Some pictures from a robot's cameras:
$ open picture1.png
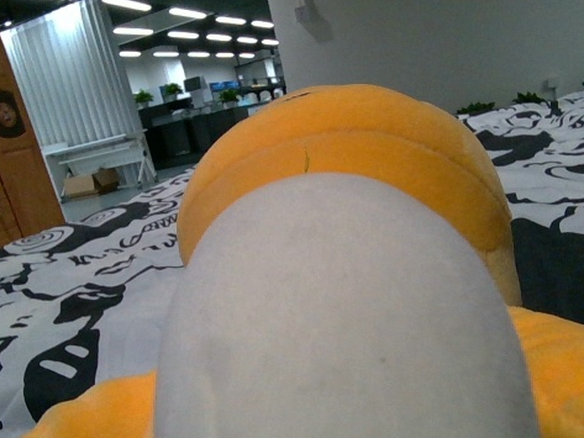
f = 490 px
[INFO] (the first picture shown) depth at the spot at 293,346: 8.1cm
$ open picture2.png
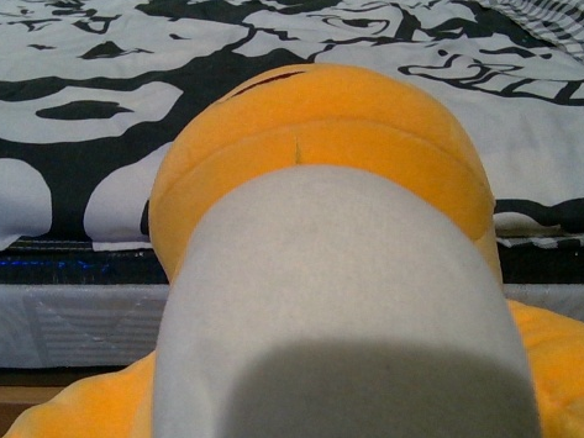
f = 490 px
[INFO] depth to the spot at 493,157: 23.2cm
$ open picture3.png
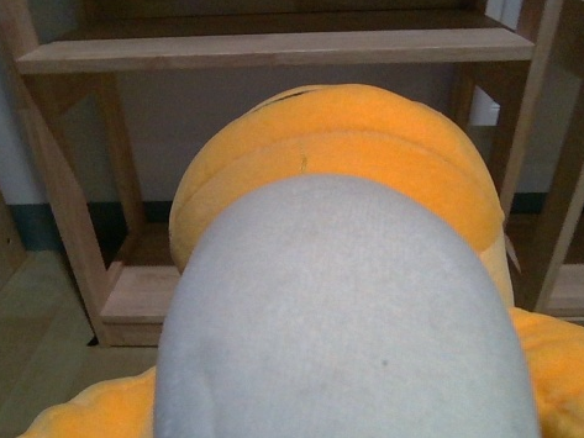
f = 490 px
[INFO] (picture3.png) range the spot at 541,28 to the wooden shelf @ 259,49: 31.5cm
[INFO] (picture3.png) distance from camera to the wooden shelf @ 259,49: 56.8cm
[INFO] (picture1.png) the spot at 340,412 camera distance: 7.2cm
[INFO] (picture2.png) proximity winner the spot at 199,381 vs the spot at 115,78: The spot at 199,381
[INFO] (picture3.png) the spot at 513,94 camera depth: 63.2cm
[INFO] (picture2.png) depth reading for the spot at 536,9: 52.8cm
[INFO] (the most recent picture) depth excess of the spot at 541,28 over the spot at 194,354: 48.1cm
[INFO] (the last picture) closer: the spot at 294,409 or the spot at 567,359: The spot at 294,409
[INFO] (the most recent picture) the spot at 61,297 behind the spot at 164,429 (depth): 83.7cm
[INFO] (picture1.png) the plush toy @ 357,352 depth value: 7.9cm
